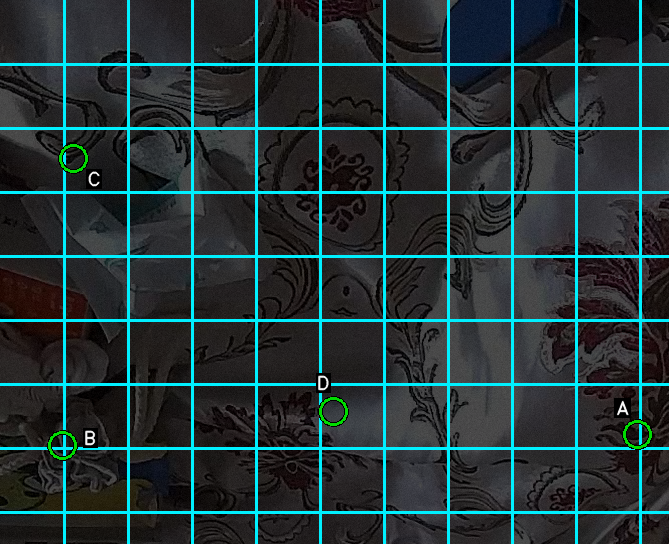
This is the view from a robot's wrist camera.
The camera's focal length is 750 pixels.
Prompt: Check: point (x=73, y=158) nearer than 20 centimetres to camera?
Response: No.

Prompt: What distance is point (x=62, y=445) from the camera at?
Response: 35.0 centimetres.

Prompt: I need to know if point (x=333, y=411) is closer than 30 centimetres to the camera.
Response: No.

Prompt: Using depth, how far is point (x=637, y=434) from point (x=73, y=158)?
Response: 30.2 centimetres.

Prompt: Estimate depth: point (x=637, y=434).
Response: 36.2 centimetres.

